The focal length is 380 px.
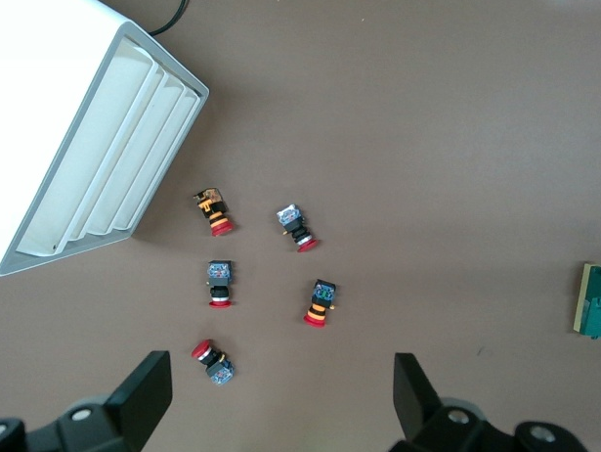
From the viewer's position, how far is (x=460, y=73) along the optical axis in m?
0.613

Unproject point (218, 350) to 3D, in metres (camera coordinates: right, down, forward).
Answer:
(-0.147, 0.223, 0.676)

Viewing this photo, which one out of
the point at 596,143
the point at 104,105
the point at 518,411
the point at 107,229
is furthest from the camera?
the point at 518,411

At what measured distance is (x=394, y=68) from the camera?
615 millimetres

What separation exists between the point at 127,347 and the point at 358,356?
0.416 metres

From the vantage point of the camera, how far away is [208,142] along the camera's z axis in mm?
636

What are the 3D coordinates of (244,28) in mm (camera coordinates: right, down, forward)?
(-90, -318, 613)

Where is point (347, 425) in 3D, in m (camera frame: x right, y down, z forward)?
(0.087, 0.367, 0.688)

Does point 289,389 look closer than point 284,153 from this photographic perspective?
No

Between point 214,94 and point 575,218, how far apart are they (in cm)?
64.5

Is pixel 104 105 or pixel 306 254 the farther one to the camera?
pixel 306 254

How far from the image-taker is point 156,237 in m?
0.657

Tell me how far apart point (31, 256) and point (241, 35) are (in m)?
0.443

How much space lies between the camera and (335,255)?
652 millimetres

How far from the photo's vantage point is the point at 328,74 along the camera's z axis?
2.029ft

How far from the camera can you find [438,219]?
641 mm

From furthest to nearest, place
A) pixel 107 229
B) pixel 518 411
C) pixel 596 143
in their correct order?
pixel 518 411, pixel 596 143, pixel 107 229

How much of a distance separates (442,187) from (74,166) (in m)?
0.532

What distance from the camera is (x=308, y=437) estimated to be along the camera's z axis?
69.3 centimetres

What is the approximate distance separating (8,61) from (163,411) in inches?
14.94

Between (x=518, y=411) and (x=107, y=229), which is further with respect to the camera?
(x=518, y=411)

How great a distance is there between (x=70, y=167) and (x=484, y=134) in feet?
1.961

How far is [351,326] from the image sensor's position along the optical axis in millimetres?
666
